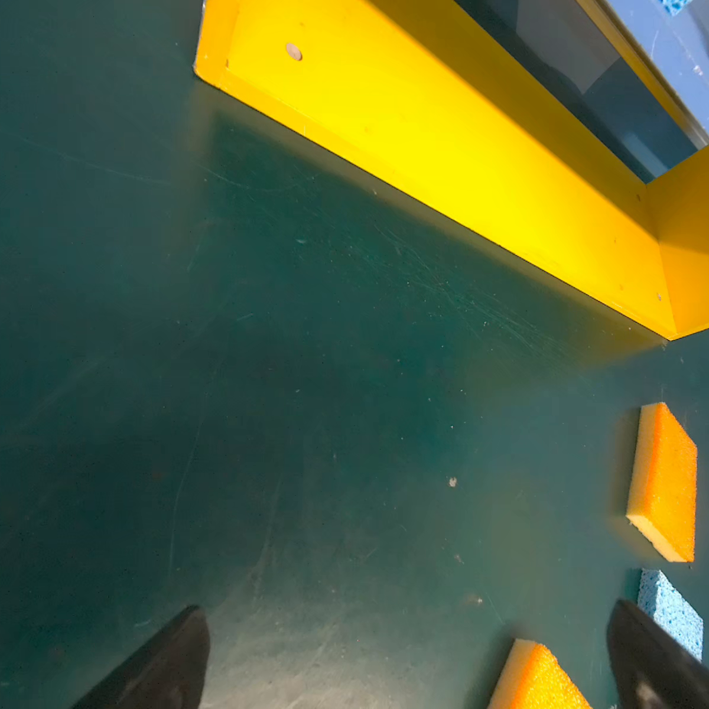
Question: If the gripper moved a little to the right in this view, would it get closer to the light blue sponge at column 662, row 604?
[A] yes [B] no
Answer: A

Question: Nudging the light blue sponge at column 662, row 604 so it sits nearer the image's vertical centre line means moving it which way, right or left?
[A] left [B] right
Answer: A

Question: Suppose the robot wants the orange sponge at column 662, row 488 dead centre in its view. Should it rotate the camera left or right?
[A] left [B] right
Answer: B

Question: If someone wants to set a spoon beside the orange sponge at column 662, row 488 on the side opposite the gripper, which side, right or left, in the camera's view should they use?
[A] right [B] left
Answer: A

